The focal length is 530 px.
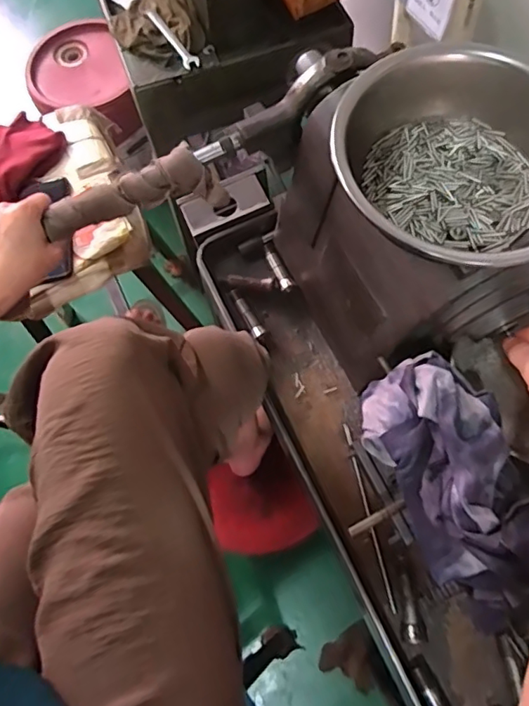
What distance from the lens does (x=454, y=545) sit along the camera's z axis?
398 millimetres

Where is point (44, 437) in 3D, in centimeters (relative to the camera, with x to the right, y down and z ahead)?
(-16.3, 5.9, 40.4)

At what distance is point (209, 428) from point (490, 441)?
251 mm

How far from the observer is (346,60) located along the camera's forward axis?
0.46m

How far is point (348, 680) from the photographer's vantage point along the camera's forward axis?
46.74 inches

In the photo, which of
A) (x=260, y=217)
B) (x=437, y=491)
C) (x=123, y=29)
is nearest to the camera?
(x=437, y=491)

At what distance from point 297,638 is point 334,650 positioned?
0.254 feet

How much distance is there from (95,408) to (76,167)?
1.668 ft

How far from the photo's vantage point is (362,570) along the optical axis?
0.61 metres

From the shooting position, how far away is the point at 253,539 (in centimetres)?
90.8

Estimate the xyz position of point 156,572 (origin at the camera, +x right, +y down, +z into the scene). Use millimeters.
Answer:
(-76, 147, 393)

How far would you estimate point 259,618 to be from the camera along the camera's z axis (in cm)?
124.3

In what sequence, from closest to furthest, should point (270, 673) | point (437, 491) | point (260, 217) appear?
point (437, 491) → point (260, 217) → point (270, 673)

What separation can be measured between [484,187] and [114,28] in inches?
28.04

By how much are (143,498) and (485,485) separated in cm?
23.9

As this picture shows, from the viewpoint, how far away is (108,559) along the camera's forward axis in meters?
0.39

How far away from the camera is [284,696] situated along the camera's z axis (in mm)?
1188

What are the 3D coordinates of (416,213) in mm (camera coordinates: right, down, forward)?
(116, -109, 398)

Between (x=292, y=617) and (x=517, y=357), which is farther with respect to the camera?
(x=292, y=617)

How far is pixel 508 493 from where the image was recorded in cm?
39.8

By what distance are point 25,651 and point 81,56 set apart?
1344mm

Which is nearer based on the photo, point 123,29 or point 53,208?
point 53,208

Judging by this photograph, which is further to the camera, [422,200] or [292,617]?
[292,617]
